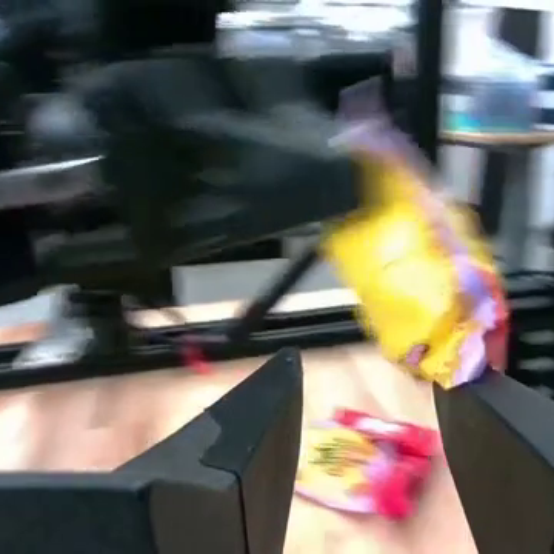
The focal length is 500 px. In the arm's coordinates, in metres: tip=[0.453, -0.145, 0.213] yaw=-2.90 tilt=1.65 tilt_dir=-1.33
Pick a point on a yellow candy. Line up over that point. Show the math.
Yellow candy: at (420, 277)
Spot straight below the gripper: (370, 368)
Error right in the image ≈ 0.010 m
Error up in the image ≈ -0.002 m
Image right, in the arm's axes = (cos(yaw), sin(yaw)) = (cos(-2.90), sin(-2.90)) = (-0.971, -0.239)
Image up, in the arm's axes = (-sin(yaw), cos(yaw)) = (0.239, -0.971)
Move = error right · image right + error up · image up = 0.010 · (-0.971, -0.239) + (-0.002) · (0.239, -0.971) = (-0.010, 0.000) m
Target = tip + move = (0.453, -0.145) + (-0.010, 0.000) = (0.443, -0.145) m
Length of the move = √((-0.010)² + 0.000²) = 0.010 m
Lined up to begin with (within 0.02 m)? 0.010 < 0.02, so yes
